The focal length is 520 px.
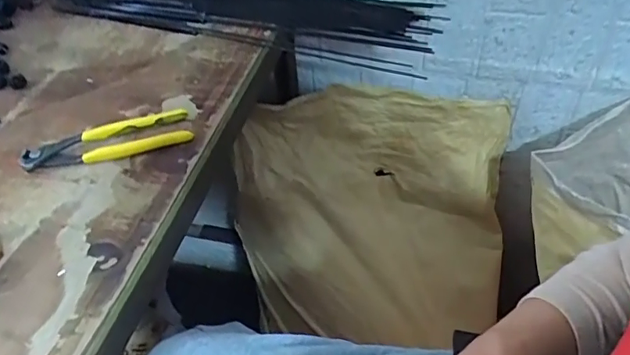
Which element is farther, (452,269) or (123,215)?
(452,269)

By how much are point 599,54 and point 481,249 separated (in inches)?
12.57

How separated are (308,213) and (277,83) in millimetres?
202

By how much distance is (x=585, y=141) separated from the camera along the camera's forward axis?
0.722m

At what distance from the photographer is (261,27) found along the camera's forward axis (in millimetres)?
621

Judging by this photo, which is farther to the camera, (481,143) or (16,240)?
(481,143)

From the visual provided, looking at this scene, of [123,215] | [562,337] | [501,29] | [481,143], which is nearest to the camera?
[562,337]

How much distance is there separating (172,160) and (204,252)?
688mm

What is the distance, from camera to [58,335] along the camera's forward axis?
384 millimetres

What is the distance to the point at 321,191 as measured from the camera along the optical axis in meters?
0.777

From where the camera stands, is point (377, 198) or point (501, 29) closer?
point (501, 29)

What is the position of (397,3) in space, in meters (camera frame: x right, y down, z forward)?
(0.100, -0.210, 0.623)

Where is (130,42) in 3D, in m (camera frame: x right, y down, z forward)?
(-0.232, -0.170, 0.648)

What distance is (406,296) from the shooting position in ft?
2.626

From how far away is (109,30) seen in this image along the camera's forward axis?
0.668 m

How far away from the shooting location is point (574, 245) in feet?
1.978

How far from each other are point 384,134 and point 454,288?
0.864 ft

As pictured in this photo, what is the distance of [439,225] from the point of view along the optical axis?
2.582 feet

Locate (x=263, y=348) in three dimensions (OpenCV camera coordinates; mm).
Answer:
(-43, 142, 428)

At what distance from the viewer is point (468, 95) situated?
0.716 m

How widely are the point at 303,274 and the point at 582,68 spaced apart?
491 millimetres

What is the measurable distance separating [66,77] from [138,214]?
0.805ft

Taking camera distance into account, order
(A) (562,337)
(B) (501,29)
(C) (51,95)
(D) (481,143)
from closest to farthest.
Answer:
1. (A) (562,337)
2. (C) (51,95)
3. (B) (501,29)
4. (D) (481,143)
